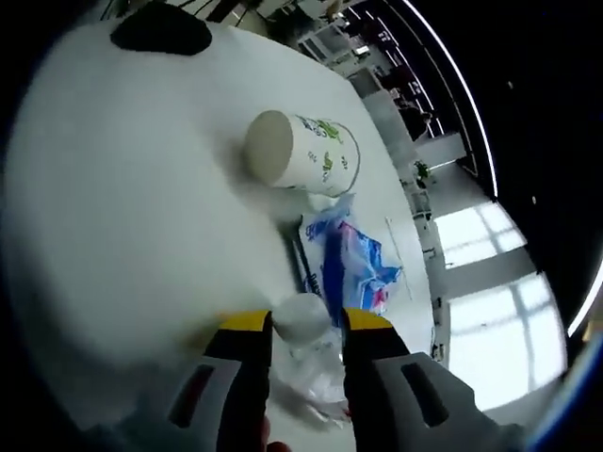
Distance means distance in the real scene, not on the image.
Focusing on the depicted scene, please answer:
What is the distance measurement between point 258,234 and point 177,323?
82mm

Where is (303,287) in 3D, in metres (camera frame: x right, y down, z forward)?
(-0.003, 0.053, 0.160)

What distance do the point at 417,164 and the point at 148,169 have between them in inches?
154.58

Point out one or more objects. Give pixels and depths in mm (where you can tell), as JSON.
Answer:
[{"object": "white paper cup", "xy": [301, 162], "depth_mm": 118}, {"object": "dark strip", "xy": [301, 254], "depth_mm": 154}, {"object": "blue packet", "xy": [349, 259], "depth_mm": 169}, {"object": "white table", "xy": [113, 188]}]

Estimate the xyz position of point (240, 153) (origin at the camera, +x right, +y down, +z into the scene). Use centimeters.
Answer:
(-5.1, -5.4, 14.1)

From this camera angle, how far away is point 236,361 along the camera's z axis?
0.197 ft

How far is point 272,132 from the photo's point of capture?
11.6 centimetres

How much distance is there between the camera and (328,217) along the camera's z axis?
17.6 cm

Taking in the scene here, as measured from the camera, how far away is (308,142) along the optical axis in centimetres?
11.7

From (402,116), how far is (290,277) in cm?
271.8

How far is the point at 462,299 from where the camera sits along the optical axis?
204.4 cm

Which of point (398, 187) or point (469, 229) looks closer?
point (398, 187)

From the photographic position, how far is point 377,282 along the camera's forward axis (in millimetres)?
191

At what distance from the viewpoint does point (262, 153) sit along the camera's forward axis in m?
0.125

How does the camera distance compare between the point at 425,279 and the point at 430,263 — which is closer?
the point at 425,279

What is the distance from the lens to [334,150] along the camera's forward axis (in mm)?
138

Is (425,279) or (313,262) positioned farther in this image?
(425,279)

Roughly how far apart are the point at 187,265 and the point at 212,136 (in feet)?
0.300
